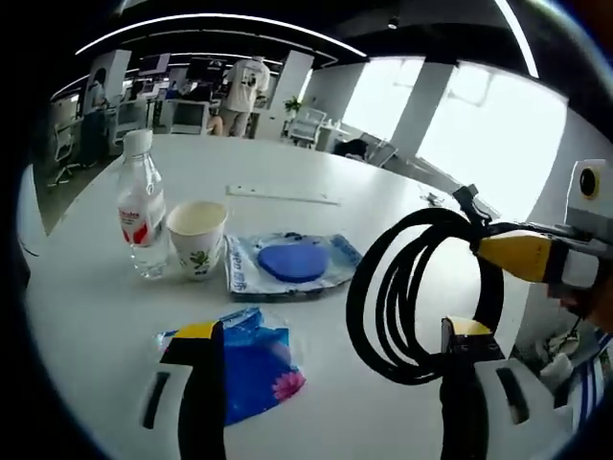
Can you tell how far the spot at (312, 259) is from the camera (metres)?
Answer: About 0.312 metres
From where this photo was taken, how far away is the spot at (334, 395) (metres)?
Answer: About 0.163 metres
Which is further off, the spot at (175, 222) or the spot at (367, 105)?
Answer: The spot at (367, 105)
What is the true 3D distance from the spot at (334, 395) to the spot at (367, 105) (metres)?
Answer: About 4.160 metres
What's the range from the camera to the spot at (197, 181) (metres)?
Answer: About 0.401 metres
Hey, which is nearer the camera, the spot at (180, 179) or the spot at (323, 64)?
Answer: The spot at (180, 179)
